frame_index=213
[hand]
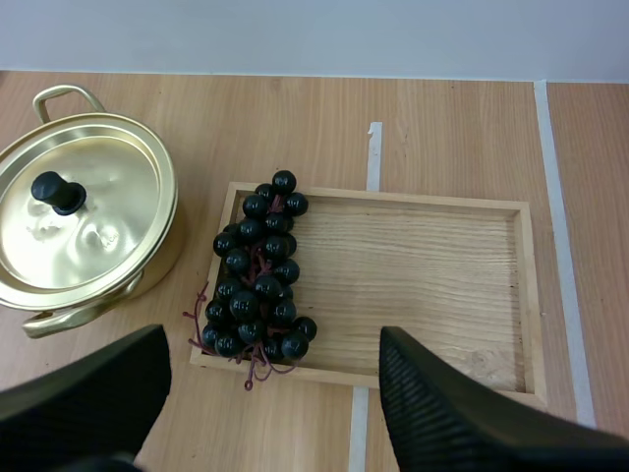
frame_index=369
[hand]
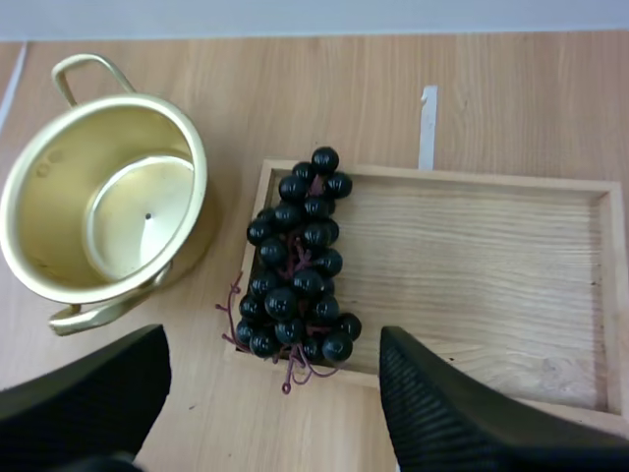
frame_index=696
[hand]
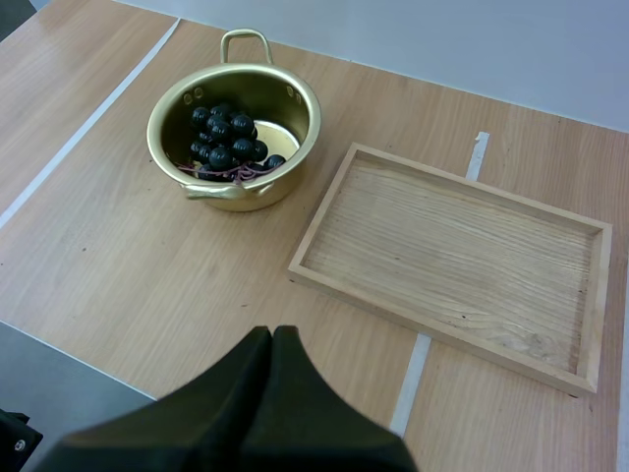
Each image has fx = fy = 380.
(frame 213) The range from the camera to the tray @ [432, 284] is 31.5 cm.
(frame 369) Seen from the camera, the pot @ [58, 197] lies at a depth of 31.6 cm.
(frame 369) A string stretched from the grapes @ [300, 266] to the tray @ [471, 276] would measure 12.4 cm.
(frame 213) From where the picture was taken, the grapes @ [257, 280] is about 27.7 cm away.
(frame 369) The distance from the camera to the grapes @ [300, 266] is 26.2 cm.
